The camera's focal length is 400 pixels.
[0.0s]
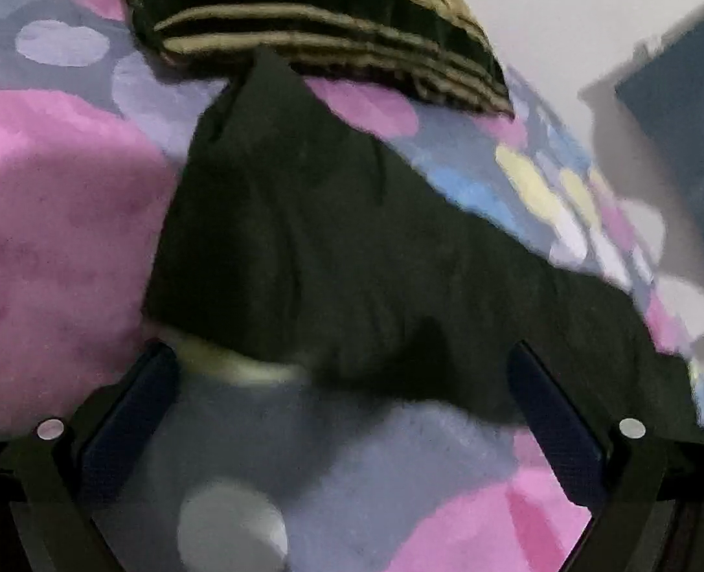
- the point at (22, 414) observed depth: 2.8 inches
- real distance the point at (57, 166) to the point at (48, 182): 0.3 inches
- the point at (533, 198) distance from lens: 14.0 inches
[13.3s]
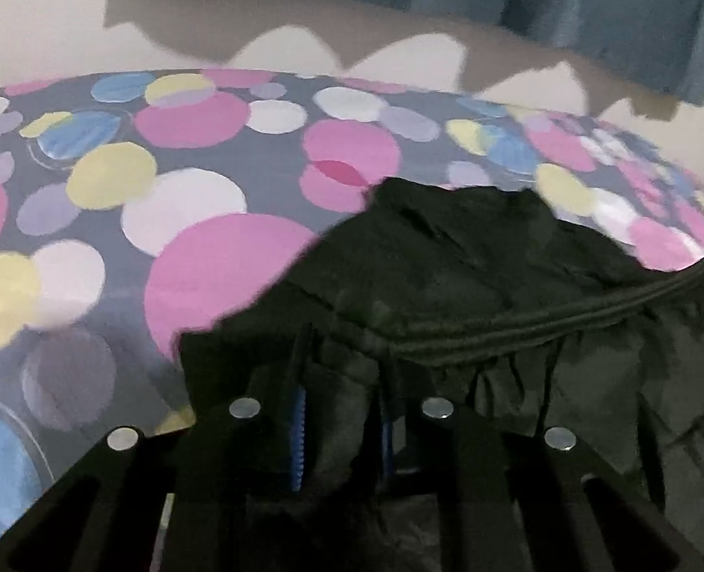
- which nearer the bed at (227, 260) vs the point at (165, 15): The bed at (227, 260)
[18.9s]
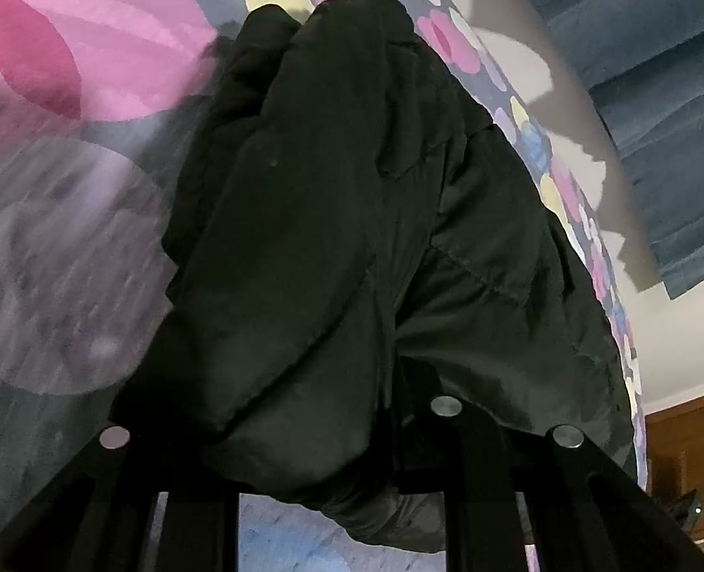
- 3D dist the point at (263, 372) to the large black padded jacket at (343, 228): 1.7 inches
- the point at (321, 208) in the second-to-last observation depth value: 14.6 inches
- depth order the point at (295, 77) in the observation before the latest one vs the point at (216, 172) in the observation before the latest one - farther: The point at (295, 77) in the observation before the latest one
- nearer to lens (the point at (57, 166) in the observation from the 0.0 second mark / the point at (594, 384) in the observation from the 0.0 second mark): The point at (57, 166) in the observation from the 0.0 second mark
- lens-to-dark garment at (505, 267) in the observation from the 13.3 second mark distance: 13.8 inches
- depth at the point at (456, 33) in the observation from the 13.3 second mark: 24.8 inches
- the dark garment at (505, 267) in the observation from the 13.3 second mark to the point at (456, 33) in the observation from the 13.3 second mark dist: 21.2 inches
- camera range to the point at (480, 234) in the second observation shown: 14.5 inches
